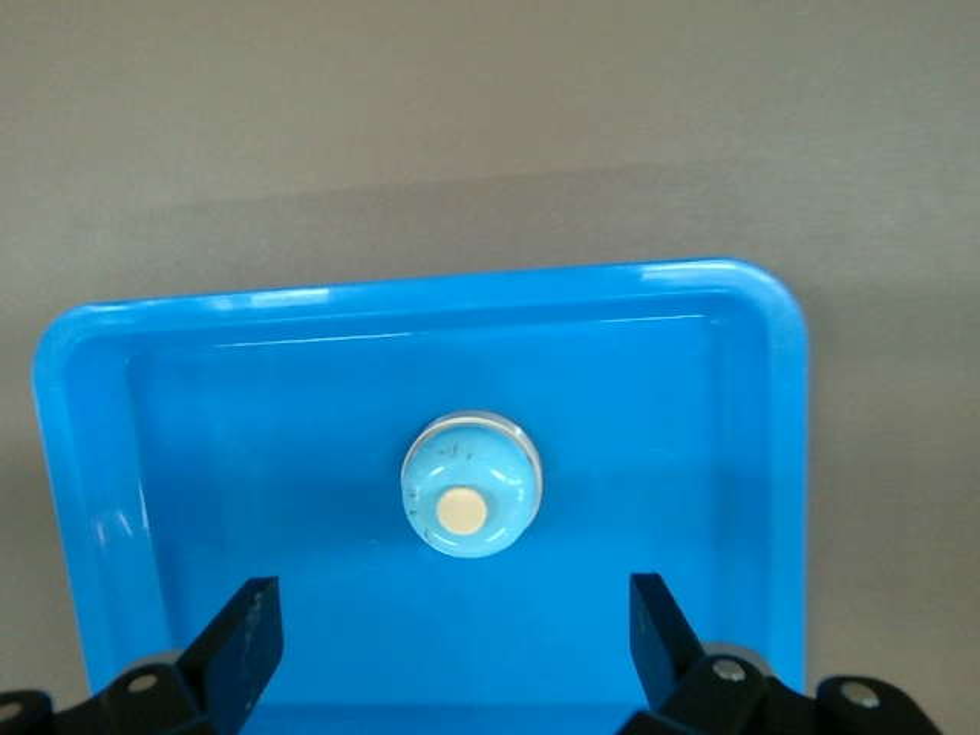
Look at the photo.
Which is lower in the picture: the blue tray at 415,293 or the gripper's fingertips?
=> the gripper's fingertips
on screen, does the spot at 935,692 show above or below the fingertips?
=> below
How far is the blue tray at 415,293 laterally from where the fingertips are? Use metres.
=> 0.020 m left
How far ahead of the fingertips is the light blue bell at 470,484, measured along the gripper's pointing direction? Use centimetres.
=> 7.7 cm
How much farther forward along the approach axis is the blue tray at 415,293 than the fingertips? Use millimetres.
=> 84 mm
